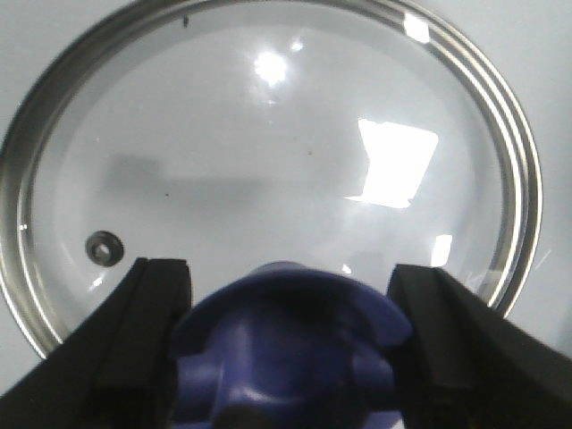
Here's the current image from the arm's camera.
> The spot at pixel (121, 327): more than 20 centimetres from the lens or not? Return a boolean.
false
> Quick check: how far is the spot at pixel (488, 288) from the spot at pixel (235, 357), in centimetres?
Best guess: 11.4 centimetres.
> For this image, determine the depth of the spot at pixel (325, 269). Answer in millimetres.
I'd estimate 165 millimetres.
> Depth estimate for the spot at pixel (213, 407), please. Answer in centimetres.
Roughly 9.5 centimetres.
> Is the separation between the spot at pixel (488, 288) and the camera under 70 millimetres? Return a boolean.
false
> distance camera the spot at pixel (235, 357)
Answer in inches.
Approximately 3.8 inches.
